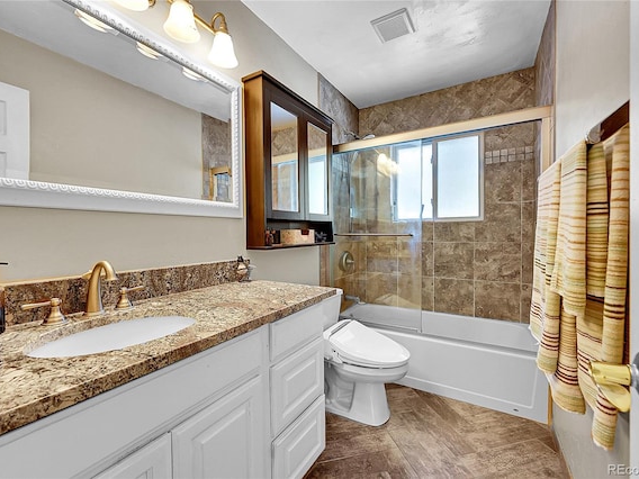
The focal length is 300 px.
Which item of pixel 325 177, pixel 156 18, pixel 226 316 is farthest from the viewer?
pixel 325 177

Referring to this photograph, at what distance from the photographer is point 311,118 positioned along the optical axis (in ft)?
6.98

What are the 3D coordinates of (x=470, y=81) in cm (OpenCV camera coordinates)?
(134, -141, 263)

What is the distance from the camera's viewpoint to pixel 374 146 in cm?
252

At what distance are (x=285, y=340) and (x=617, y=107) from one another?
4.14 feet

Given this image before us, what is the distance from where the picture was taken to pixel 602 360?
720 millimetres

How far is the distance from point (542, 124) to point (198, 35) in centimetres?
206

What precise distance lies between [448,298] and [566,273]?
6.83 feet

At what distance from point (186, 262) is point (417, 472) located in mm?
1510

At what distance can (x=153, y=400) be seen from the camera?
695mm

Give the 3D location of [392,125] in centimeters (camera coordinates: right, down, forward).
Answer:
(74, -117, 302)

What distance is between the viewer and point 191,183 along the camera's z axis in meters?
1.43

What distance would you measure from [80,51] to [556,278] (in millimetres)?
1773

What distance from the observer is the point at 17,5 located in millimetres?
921

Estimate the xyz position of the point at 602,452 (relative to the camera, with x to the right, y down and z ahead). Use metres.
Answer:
(0.91, 0.69, 0.96)

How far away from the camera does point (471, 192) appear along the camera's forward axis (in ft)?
8.93

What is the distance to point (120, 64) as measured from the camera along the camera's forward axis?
1176 millimetres

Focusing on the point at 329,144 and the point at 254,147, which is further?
the point at 329,144

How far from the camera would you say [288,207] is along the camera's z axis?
1900 millimetres

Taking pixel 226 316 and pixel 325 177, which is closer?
pixel 226 316

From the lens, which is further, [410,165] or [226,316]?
[410,165]

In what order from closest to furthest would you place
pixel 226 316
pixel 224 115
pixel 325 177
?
1. pixel 226 316
2. pixel 224 115
3. pixel 325 177

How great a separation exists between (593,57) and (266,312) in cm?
144
